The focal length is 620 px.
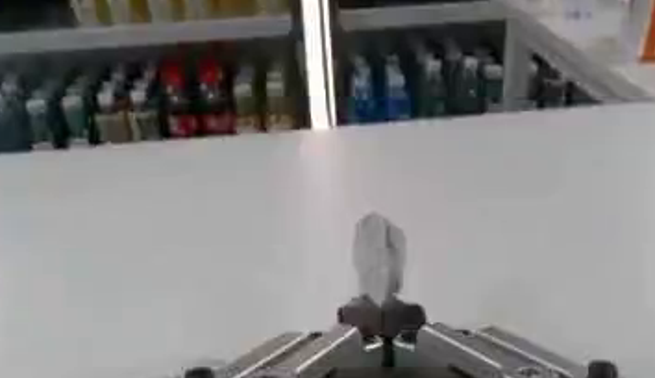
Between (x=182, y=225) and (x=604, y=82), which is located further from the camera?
(x=604, y=82)

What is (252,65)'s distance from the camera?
1449 millimetres

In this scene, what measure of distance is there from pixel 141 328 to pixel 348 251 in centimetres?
13.4

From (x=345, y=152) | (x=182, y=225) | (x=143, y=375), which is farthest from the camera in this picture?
(x=345, y=152)

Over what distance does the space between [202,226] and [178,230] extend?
1.7 cm

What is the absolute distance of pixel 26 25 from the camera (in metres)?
1.239

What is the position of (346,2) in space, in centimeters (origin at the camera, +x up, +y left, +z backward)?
(38.0, -4.2, -125.0)

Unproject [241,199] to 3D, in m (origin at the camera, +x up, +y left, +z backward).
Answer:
(-0.008, 0.064, -0.465)

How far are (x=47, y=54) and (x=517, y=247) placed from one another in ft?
4.515

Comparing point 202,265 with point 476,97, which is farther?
point 476,97

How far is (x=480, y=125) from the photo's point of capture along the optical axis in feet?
1.833

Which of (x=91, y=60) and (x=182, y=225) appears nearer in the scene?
(x=182, y=225)

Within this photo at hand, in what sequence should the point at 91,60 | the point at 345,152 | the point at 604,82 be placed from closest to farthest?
the point at 345,152
the point at 604,82
the point at 91,60

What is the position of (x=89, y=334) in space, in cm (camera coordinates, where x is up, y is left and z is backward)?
(-8.0, 13.0, -34.5)

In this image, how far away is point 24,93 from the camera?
137.9 centimetres

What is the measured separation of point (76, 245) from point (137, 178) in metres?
0.094

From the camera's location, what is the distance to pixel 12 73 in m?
1.454

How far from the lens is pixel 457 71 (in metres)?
1.319

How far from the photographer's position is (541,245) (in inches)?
15.40

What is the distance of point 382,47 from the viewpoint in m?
1.461

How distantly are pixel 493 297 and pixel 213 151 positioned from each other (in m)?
0.289

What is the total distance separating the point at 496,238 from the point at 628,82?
35.8 cm

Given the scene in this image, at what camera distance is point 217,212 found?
0.452 meters
